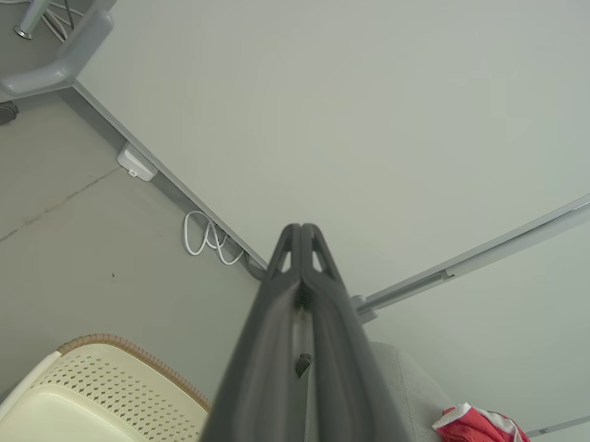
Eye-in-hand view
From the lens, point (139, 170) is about 76.8 cm away.
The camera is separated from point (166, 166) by 76.0 cm.
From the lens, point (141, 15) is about 58.2 cm away.
